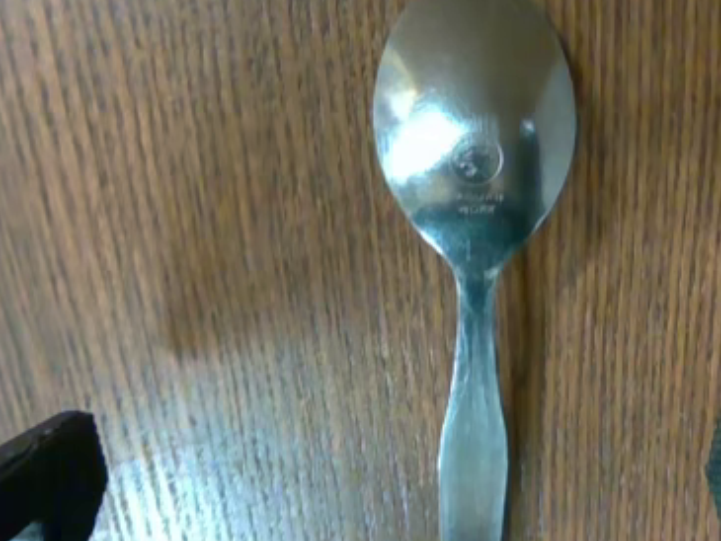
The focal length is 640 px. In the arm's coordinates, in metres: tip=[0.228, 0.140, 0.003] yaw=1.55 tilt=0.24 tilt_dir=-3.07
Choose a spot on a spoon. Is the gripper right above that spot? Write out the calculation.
Spoon: at (473, 89)
Where the gripper would land: (407, 392)
Offset right in the image ≈ 0.009 m
Offset up in the image ≈ 0.051 m
Image right, in the arm's axes = (cos(yaw), sin(yaw)) = (cos(1.55), sin(1.55)) = (0.021, 1.000)
Image up, in the arm's axes = (-sin(yaw), cos(yaw)) = (-1.000, 0.021)
Move = offset right × image right + offset up × image up = 0.009 × (0.021, 1.000) + 0.051 × (-1.000, 0.021) = (-0.051, 0.010) m
Goal = tip + move = (0.228, 0.140) + (-0.051, 0.010) = (0.177, 0.150) m
Distance to move = √((-0.051)² + 0.010²) = 0.052 m
Lined up (within 0.02 m)? 0.052 ≥ 0.02, so no
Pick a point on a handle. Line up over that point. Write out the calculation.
Handle: at (473, 441)
Where the gripper would land: (407, 392)
Offset right in the image ≈ 0.011 m
Offset up in the image ≈ -0.001 m
Image right, in the arm's axes = (cos(yaw), sin(yaw)) = (cos(1.55), sin(1.55)) = (0.021, 1.000)
Image up, in the arm's axes = (-sin(yaw), cos(yaw)) = (-1.000, 0.021)
Move = offset right × image right + offset up × image up = 0.011 × (0.021, 1.000) + (-0.001) × (-1.000, 0.021) = (0.001, 0.011) m
Goal = tip + move = (0.228, 0.140) + (0.001, 0.011) = (0.229, 0.151) m
Distance to move = √(0.001² + 0.011²) = 0.011 m
Lined up before moving (within 0.02 m)? 0.011 < 0.02, so yes
